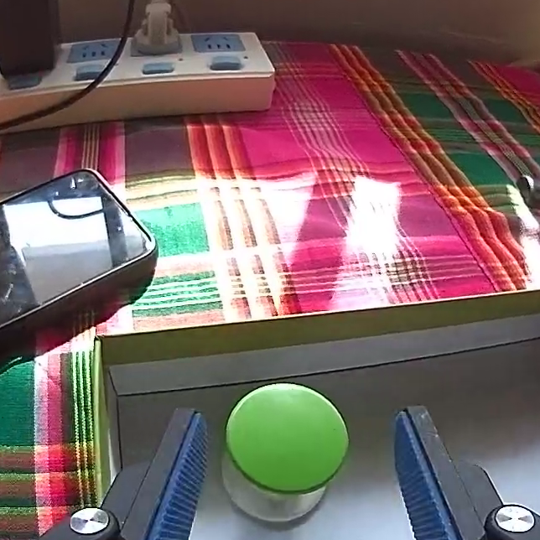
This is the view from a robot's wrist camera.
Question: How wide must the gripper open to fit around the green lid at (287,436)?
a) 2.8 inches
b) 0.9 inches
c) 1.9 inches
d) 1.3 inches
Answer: d) 1.3 inches

